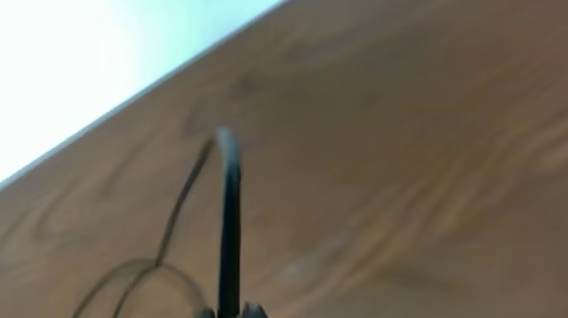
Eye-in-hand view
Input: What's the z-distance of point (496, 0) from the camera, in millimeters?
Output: approx. 557 millimeters
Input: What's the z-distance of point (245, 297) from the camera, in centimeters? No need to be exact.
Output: approx. 47 centimeters
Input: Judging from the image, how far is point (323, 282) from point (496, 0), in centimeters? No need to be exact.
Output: approx. 38 centimeters
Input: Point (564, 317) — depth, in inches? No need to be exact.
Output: approx. 17 inches
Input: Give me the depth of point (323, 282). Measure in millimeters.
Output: approx. 467 millimeters
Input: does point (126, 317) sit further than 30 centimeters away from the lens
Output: yes
